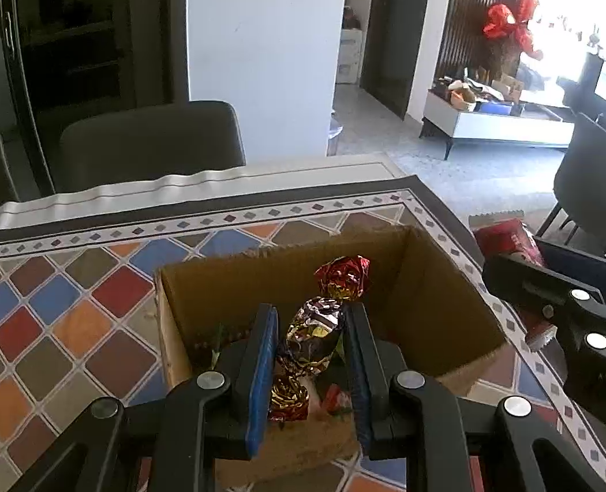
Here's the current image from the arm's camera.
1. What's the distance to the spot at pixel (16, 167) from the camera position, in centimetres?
122
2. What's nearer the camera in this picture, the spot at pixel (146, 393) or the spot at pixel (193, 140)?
spot at pixel (146, 393)
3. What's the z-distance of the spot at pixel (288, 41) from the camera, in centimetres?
119
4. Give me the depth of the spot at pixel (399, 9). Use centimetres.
260
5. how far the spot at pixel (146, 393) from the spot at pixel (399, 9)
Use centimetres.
339
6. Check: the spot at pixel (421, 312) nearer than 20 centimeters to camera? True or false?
False
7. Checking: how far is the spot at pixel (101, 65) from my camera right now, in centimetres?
244
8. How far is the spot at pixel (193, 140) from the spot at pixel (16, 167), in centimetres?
127
